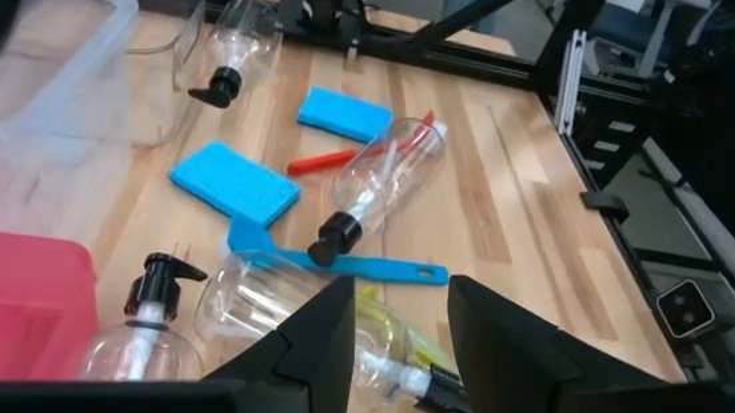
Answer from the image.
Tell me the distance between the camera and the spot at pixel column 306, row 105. 513 mm
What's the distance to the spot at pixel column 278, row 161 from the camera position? 453 mm
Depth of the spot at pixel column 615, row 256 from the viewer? 472 mm
